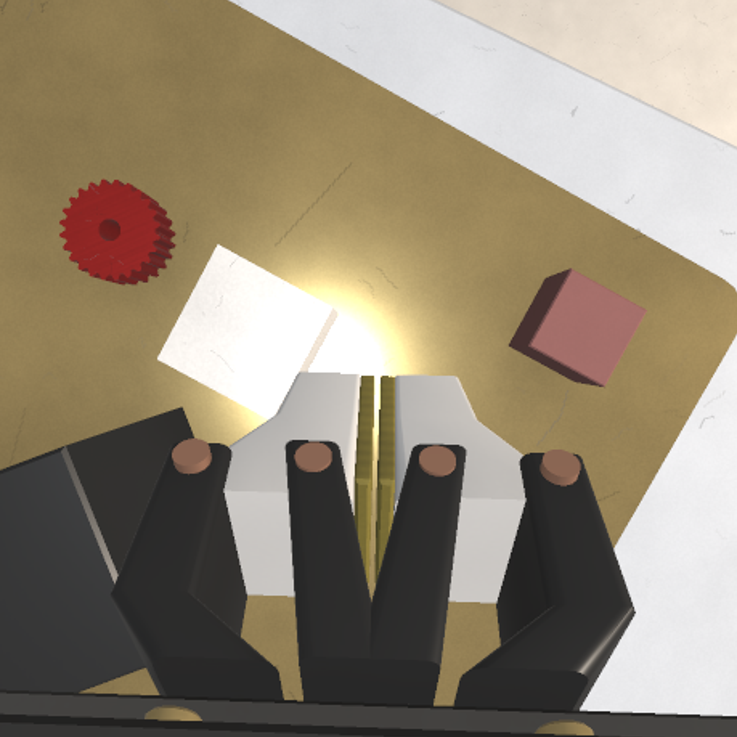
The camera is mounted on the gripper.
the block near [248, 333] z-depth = 15.1 centimeters
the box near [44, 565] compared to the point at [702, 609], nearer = The box near [44, 565]
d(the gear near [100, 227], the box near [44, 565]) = 9.8 centimeters
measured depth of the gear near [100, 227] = 17.0 centimeters
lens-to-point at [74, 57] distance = 18.1 centimeters
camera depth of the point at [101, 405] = 18.5 centimeters
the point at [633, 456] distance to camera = 18.6 centimeters
